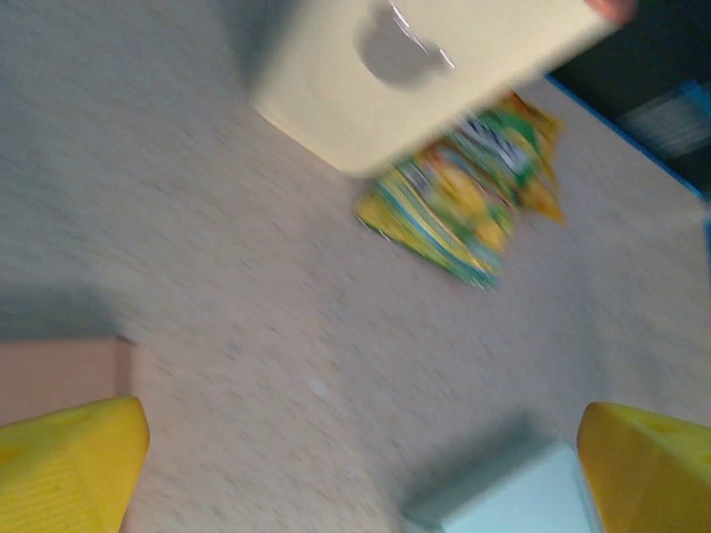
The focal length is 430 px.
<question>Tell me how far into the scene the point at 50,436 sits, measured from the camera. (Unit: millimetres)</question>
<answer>72 mm</answer>
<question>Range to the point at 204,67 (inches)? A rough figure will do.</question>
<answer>12 in</answer>
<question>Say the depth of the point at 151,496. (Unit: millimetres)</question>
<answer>227 mm</answer>
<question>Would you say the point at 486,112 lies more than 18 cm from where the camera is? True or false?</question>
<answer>true</answer>
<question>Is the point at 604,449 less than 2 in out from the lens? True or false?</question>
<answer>false</answer>
